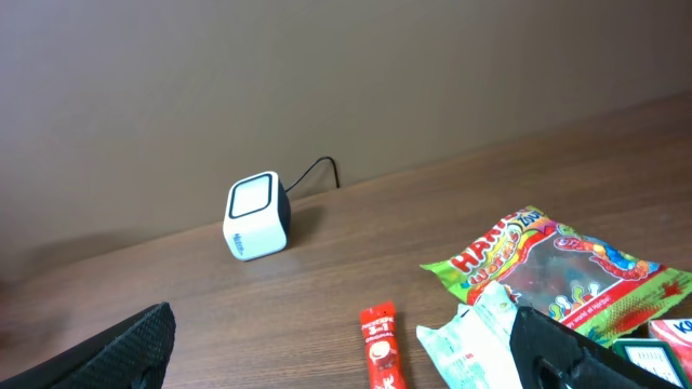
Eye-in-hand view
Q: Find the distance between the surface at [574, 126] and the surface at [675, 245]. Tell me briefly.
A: approx 30.0cm
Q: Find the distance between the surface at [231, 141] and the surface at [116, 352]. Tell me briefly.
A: approx 59.6cm
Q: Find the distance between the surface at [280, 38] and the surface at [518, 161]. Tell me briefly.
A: approx 40.4cm
